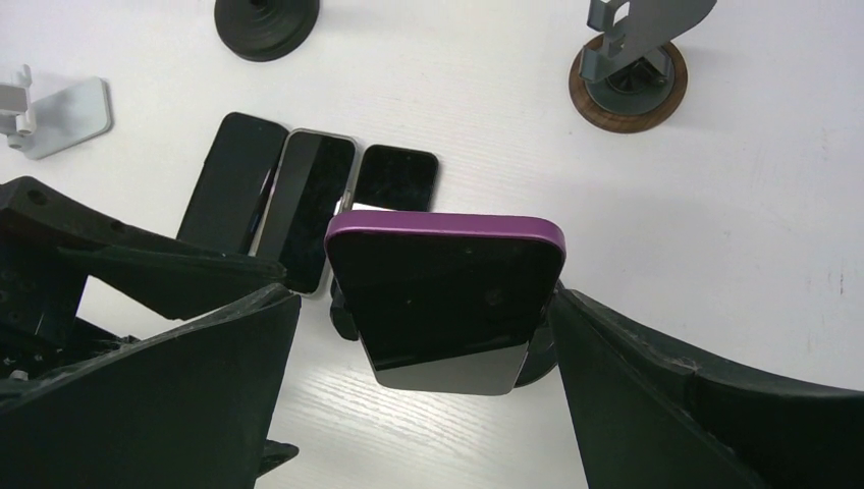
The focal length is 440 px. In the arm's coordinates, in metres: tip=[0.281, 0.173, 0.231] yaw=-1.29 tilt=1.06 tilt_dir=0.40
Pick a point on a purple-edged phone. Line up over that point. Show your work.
Purple-edged phone: at (448, 275)
Going straight down, the gripper lands at: (421, 296)
Error right in the image ≈ 0.013 m
Error up in the image ≈ 0.006 m
Image right, in the arm's axes = (cos(yaw), sin(yaw)) = (cos(-1.29), sin(-1.29)) = (0.277, -0.961)
Image up, in the arm's axes = (-sin(yaw), cos(yaw)) = (0.961, 0.277)
Move = error right · image right + error up · image up = 0.013 · (0.277, -0.961) + 0.006 · (0.961, 0.277) = (0.009, -0.011) m
Goal = tip + move = (0.281, 0.173) + (0.009, -0.011) = (0.290, 0.162) m
Distance to move = √(0.009² + (-0.011)²) = 0.014 m
Lined up before the move (within 0.02 m)? 0.014 < 0.02, so yes
